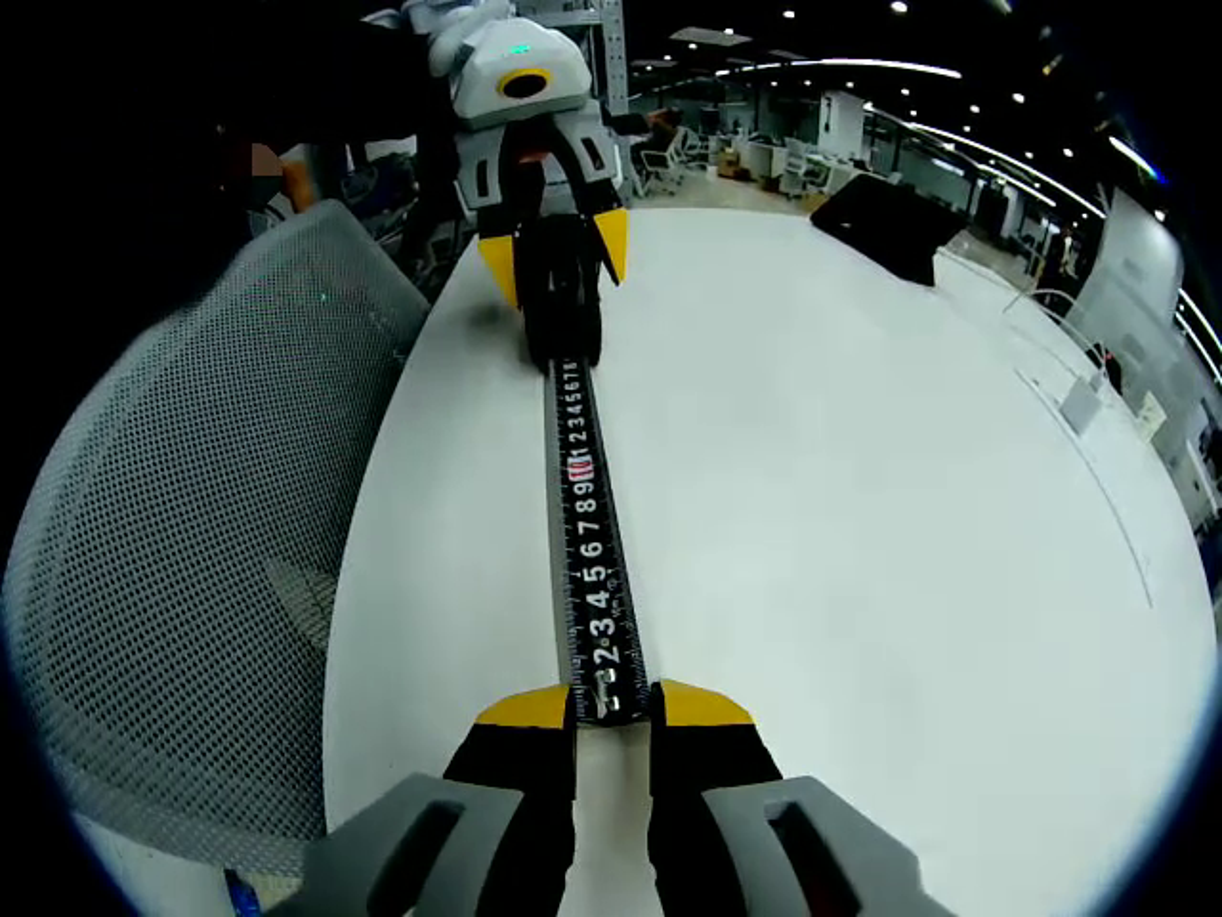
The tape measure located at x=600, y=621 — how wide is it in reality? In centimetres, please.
2.3cm
